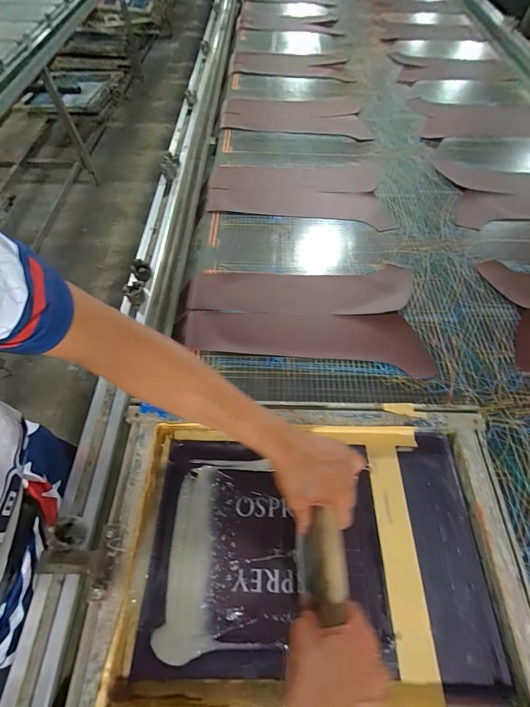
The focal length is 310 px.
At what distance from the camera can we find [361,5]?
4.182ft

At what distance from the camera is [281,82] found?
1.04m

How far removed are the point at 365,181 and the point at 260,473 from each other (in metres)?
0.74

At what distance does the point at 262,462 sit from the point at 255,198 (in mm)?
655

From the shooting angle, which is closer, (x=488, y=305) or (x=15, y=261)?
(x=15, y=261)

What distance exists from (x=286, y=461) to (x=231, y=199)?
0.71 meters

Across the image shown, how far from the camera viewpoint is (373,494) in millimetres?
466

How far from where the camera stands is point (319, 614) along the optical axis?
319 millimetres

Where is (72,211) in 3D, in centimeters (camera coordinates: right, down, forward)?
(-115.9, -85.7, 186.3)

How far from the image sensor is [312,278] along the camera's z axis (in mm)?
672

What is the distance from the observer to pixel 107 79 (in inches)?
82.40

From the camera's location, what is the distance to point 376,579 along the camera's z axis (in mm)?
411

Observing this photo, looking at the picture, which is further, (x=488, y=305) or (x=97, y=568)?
(x=488, y=305)

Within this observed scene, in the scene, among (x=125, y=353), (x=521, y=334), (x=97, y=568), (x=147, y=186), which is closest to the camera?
(x=125, y=353)

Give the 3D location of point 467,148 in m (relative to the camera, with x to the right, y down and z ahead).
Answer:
(0.568, -0.574, 0.865)

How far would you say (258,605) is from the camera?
0.40 meters

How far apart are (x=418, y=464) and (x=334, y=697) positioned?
31.7 centimetres

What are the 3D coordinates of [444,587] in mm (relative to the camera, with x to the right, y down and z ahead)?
(239, 312, 412)

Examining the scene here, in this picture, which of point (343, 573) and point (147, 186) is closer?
point (343, 573)

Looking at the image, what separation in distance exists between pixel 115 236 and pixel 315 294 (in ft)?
5.02

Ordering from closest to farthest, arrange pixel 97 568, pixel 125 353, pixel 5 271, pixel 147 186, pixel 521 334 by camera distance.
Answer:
pixel 5 271 < pixel 125 353 < pixel 97 568 < pixel 521 334 < pixel 147 186

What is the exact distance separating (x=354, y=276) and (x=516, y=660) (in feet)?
2.04

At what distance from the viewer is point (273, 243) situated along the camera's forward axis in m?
0.70
